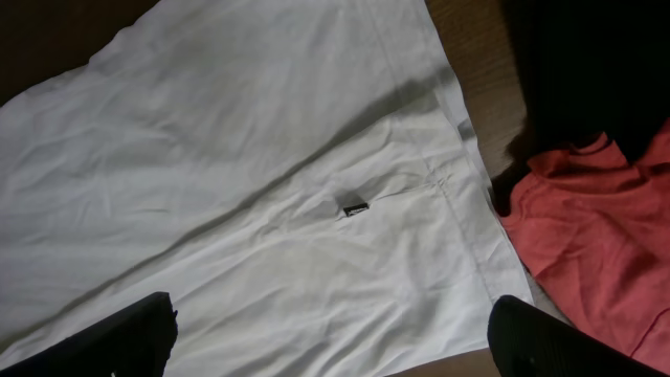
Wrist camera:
Suppose a half-photo thumbnail must include the part of the red garment at (587, 221). Which half, right or left, should it show?
Answer:
right
Of two statements, 'the white fabric at (165, 146) is left of the centre' and 'the white fabric at (165, 146) is right of the centre', which is true, the second or the first?
Answer:
the first
